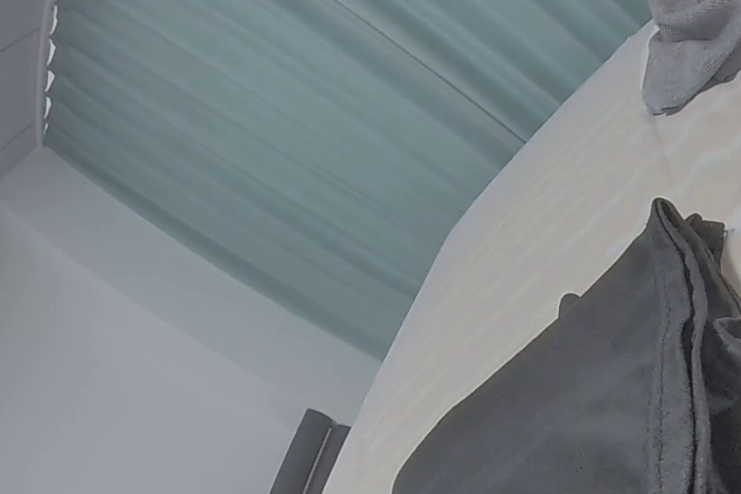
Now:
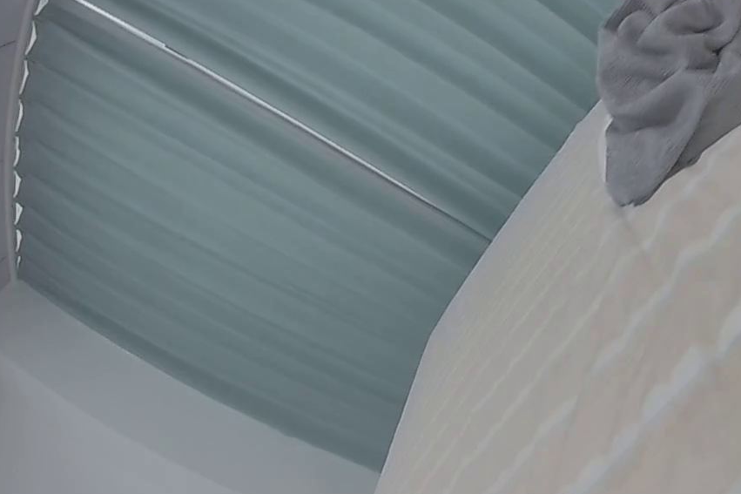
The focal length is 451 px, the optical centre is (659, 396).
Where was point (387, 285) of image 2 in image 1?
[416, 176]
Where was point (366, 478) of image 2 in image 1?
[368, 365]
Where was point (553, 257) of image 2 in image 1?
[582, 159]
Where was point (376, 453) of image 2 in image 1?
[381, 341]
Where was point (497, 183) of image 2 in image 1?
[540, 87]
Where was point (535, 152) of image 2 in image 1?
[583, 62]
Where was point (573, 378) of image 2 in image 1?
[579, 266]
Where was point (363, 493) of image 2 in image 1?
[365, 378]
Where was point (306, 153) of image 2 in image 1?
[349, 35]
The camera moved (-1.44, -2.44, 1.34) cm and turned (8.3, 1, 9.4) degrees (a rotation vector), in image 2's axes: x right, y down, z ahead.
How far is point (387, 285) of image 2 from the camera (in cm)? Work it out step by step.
Same point in image 1: (416, 176)
Lens distortion: too large to triangulate
Depth ~ 166.5 cm
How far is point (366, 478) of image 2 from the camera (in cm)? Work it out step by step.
Same point in image 1: (368, 365)
Lens distortion: too large to triangulate
Depth ~ 229.4 cm
